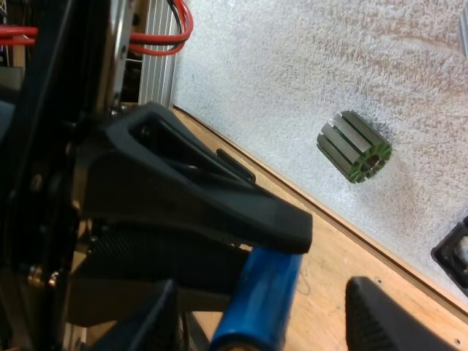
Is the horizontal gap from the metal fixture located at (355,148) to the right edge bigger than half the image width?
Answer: no
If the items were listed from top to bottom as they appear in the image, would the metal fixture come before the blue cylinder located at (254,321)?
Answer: yes
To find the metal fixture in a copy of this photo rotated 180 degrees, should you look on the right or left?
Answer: left
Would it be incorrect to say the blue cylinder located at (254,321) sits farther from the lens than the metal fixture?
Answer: yes
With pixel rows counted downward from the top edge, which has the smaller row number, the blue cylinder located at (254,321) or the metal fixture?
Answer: the metal fixture
